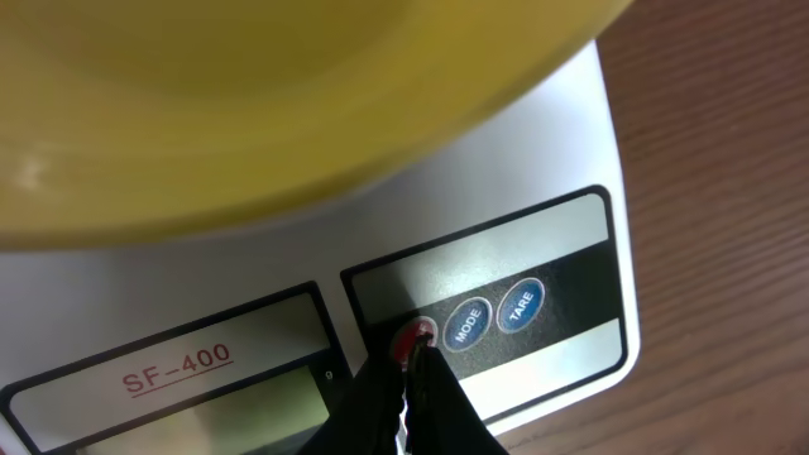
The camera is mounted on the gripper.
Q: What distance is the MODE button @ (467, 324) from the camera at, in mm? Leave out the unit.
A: 101
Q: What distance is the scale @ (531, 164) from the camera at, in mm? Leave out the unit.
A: 96
